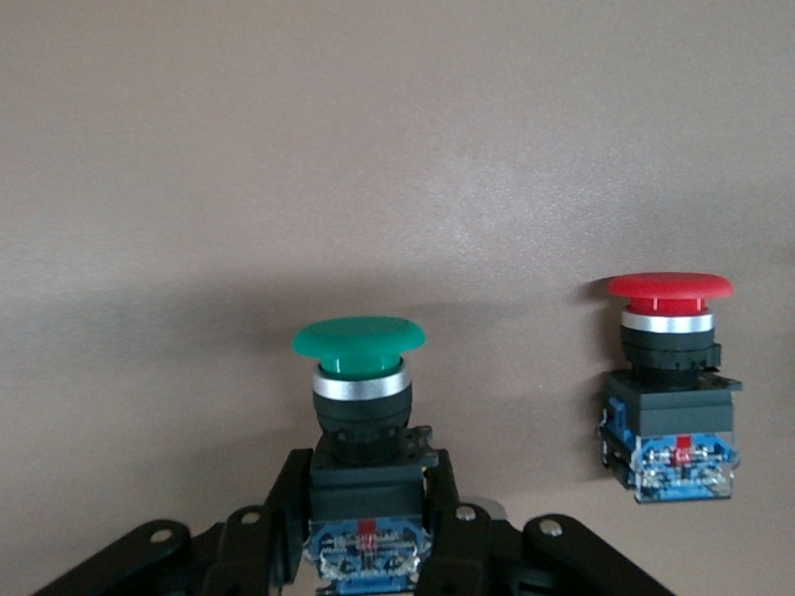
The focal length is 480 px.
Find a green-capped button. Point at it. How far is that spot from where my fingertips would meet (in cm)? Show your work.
Where the fingertips would meet: at (368, 474), depth ≈ 16.4 cm
Green-capped button: at (357, 348), depth ≈ 12.8 cm
Forward = object depth - fingertip depth = 12.8 - 16.4 = -3.6 cm
Right of the fingertips ≈ -0.1 cm
Down from the fingertips ≈ -4.7 cm
Distance = √(forward² + right² + down²) = √((-3.6)² + (-0.1)² + (-4.7)²) = 5.9 cm
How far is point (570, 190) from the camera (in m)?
0.182
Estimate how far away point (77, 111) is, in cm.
17.7
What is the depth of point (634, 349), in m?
0.167
